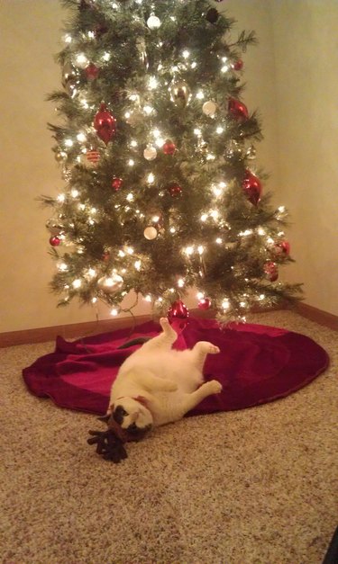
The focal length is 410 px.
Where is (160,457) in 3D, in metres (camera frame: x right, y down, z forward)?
(-0.02, 0.43, 1.01)

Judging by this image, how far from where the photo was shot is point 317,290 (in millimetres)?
2061

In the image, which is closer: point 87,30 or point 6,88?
point 87,30

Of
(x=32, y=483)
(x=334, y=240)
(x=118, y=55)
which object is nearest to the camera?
(x=32, y=483)

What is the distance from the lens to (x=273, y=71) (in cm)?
219

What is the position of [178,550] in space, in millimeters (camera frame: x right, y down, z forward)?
(16, 476, 726)

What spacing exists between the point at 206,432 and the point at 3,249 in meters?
1.38

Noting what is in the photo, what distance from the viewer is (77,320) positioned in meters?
2.12

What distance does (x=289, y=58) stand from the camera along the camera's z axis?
6.75 feet

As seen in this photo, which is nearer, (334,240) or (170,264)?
(170,264)

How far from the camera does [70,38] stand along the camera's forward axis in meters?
1.39

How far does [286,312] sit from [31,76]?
1745 millimetres

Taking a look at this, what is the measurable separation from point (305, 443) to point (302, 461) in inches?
3.3

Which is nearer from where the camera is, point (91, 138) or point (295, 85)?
point (91, 138)

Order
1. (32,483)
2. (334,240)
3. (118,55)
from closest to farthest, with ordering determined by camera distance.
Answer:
1. (32,483)
2. (118,55)
3. (334,240)

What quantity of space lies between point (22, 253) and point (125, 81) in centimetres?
101

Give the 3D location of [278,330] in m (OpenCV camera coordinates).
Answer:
(0.50, 0.22, 1.88)

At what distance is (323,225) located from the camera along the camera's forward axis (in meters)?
1.97

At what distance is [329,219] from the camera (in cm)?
191

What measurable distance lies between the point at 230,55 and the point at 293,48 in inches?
31.7

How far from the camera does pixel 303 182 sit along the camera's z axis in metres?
2.08

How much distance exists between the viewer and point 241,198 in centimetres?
142

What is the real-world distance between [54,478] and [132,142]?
40.7 inches
